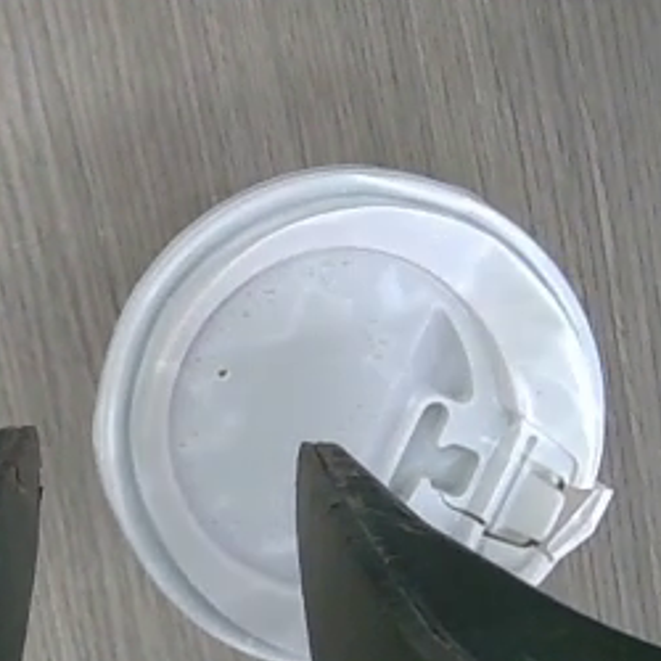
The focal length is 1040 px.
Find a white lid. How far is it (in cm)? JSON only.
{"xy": [368, 313], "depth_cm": 17.3}
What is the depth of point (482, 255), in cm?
17.1
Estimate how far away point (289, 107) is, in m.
0.265
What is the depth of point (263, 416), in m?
0.172
